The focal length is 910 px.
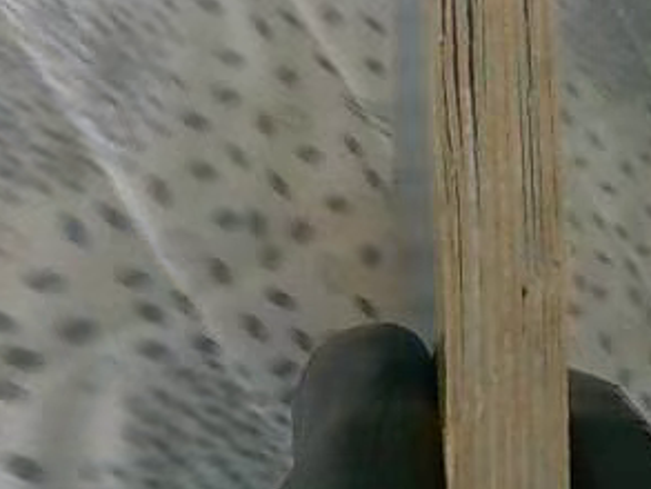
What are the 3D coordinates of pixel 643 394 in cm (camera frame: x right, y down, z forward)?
(12.2, 5.7, 33.3)

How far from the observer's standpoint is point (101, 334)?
228 millimetres

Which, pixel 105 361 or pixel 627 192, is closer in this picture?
pixel 105 361

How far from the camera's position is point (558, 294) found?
69mm

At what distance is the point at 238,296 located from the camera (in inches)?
9.95

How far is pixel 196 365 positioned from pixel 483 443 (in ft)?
0.589

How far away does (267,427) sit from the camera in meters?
0.240

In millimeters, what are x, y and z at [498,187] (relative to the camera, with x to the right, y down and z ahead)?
(14, -5, 73)

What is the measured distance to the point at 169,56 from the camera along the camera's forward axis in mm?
275

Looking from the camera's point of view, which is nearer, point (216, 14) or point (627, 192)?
point (216, 14)

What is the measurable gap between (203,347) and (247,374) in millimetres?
14

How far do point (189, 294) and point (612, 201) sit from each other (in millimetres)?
204

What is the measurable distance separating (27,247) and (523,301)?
0.596 feet

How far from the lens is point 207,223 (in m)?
0.257

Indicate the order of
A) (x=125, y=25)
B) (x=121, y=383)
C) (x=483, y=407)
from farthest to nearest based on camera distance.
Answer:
(x=125, y=25) > (x=121, y=383) > (x=483, y=407)

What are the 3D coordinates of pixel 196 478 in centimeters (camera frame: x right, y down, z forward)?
(-3.2, 5.9, 22.4)

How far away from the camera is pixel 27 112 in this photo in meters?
0.243

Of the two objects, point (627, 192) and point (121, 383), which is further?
point (627, 192)

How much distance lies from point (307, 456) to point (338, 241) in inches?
8.15

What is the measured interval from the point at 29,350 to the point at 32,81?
7.4 cm

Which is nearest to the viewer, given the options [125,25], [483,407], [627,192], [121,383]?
[483,407]

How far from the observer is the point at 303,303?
263 millimetres

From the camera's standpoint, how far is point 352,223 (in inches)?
11.26
